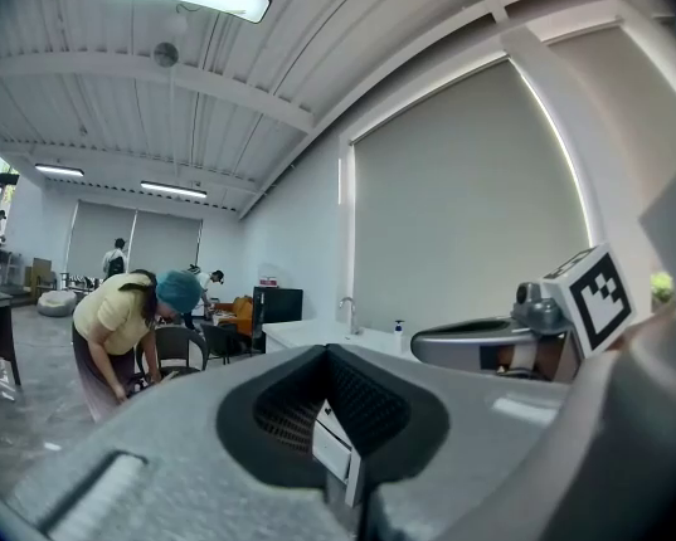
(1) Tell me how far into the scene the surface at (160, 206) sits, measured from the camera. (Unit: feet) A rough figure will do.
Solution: about 10 feet
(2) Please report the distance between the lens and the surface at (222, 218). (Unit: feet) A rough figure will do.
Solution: about 14 feet
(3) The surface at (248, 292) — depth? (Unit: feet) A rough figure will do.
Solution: about 12 feet
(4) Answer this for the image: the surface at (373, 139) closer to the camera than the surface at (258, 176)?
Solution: yes
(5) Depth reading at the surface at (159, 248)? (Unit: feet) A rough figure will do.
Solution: about 11 feet
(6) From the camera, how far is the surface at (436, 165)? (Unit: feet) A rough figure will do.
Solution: about 4 feet
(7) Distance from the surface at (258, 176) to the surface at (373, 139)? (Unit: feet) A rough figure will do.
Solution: about 7 feet
